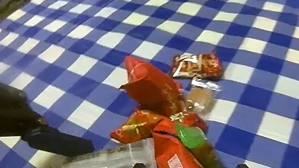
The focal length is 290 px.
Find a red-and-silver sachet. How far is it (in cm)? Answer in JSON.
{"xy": [198, 65], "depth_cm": 29.6}
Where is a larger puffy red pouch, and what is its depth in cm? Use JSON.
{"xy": [151, 86], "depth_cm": 23.5}
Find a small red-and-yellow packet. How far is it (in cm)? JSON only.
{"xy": [135, 129], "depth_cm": 22.7}
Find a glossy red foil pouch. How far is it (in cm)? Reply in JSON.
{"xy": [186, 165], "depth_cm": 17.4}
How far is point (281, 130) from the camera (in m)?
0.236
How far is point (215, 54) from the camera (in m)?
0.305
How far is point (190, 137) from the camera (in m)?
0.185
